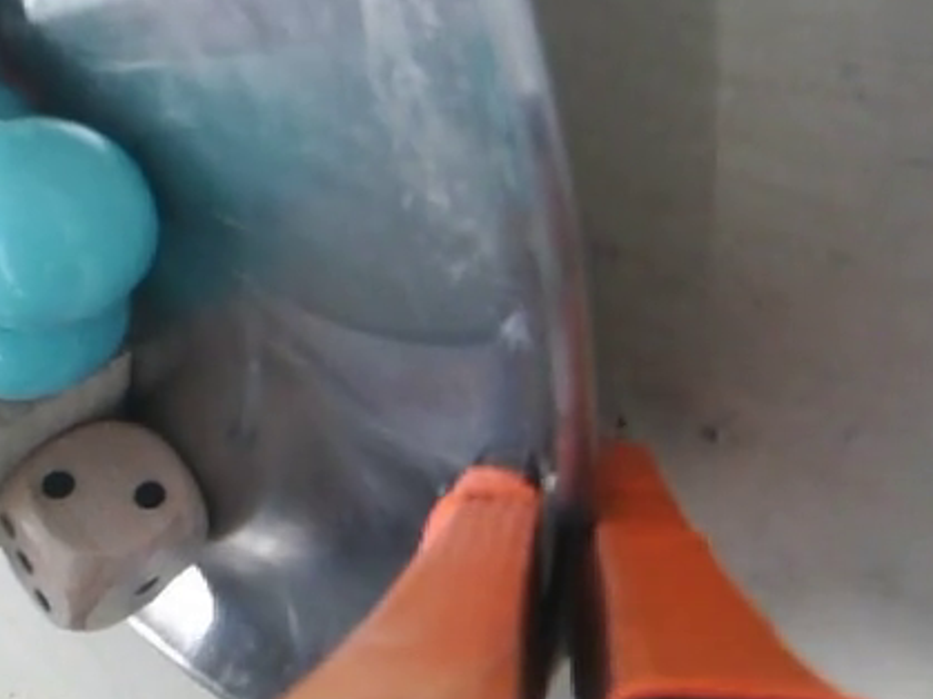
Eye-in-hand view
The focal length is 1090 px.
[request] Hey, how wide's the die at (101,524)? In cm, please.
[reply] 3.0 centimetres
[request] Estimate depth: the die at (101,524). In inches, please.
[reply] 6.6 inches
